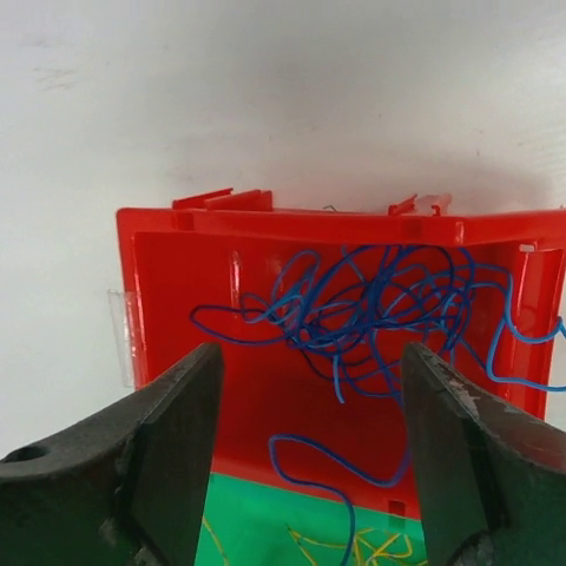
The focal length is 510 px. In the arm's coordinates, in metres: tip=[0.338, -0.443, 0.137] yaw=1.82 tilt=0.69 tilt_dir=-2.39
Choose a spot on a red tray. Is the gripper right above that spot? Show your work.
Red tray: at (210, 247)
Spot straight below the gripper: (396, 262)
Offset right in the image ≈ -0.090 m
Offset up in the image ≈ 0.005 m
Image right, in the arm's axes = (cos(yaw), sin(yaw)) = (cos(1.82), sin(1.82)) = (-0.247, 0.969)
Image up, in the arm's axes = (-sin(yaw), cos(yaw)) = (-0.969, -0.247)
Move = offset right * image right + offset up * image up = -0.090 * (-0.247, 0.969) + 0.005 * (-0.969, -0.247) = (0.017, -0.088) m
Target = tip + move = (0.338, -0.443) + (0.017, -0.088) = (0.355, -0.531) m
Length of the move = sqrt(0.017^2 + (-0.088)^2) = 0.090 m
Lined up (within 0.02 m)? 0.090 >= 0.02, so no
